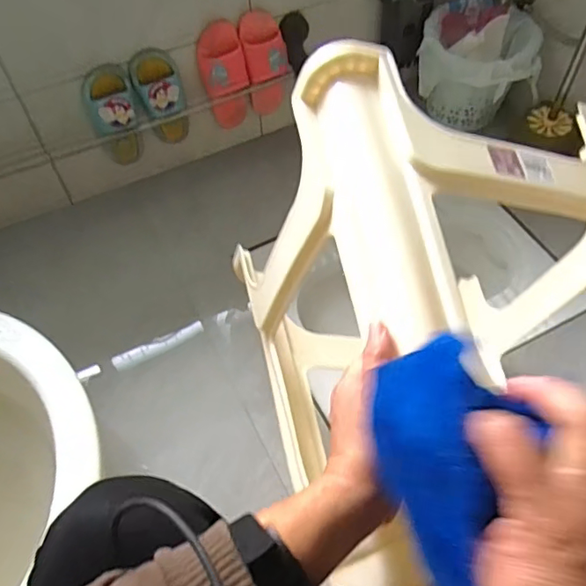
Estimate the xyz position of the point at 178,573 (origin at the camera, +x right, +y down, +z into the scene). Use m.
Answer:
(-0.067, 0.165, 0.319)

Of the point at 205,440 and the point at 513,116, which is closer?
the point at 205,440

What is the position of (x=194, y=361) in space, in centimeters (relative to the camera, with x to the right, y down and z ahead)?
(-17.3, 12.0, 95.5)

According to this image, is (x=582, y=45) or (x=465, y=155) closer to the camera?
(x=465, y=155)

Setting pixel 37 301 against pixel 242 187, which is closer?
pixel 37 301

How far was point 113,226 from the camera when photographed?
1211 millimetres

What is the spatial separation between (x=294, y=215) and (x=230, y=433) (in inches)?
19.34

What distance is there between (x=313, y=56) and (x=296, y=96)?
4.2cm

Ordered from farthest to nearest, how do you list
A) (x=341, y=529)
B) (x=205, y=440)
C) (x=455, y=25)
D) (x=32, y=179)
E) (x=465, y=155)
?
(x=455, y=25)
(x=32, y=179)
(x=205, y=440)
(x=465, y=155)
(x=341, y=529)

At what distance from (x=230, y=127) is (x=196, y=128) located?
7.4 cm

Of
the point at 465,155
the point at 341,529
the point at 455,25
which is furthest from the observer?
the point at 455,25

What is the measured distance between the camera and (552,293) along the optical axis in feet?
2.254

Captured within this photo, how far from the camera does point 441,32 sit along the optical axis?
1.234 metres

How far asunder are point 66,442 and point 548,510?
604 mm

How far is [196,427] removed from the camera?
92.4 centimetres

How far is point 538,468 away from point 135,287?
1.078 metres

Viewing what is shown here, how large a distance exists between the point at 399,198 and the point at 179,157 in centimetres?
86.5

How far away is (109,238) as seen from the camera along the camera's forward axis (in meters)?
1.208

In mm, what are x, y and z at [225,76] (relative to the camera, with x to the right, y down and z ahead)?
(-131, -421, 1055)

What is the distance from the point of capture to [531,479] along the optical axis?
0.256m

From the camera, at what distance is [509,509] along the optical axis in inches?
10.14

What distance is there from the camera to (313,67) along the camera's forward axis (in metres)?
0.524

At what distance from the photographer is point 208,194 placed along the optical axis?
1.244 meters
